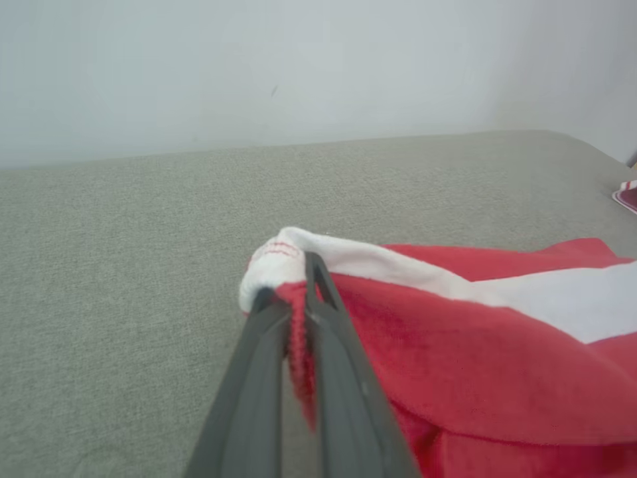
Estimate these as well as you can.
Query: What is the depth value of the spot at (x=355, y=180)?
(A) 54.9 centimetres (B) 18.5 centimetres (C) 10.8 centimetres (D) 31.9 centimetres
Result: (D)
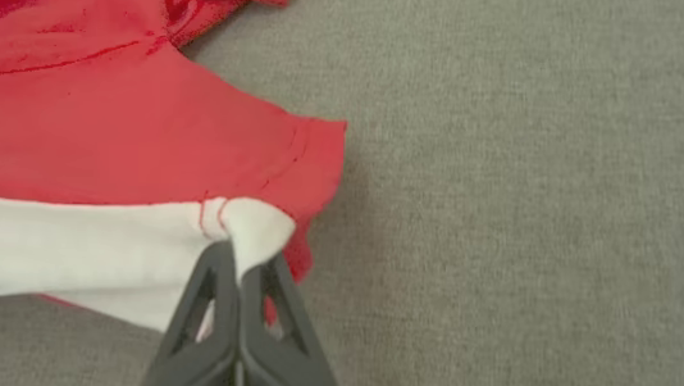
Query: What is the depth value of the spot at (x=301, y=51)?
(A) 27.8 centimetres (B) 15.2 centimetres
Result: (A)
